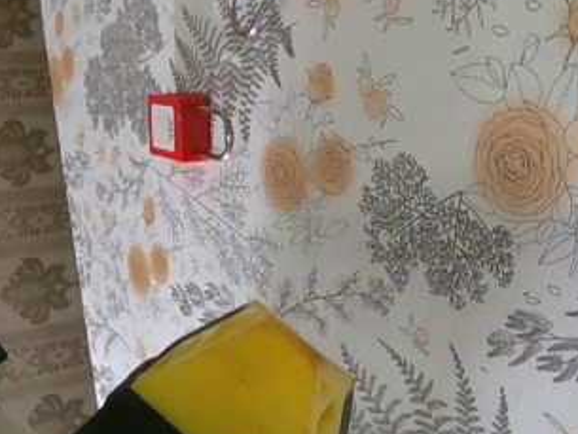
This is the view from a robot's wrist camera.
1. Planning a pinch grasp: is the small red square padlock at (179, 118) narrower than the 20 mm finger gap? (Y/N)
N.
2. What is the distance between the camera and the small red square padlock at (179, 118), in mm? Number only.
438
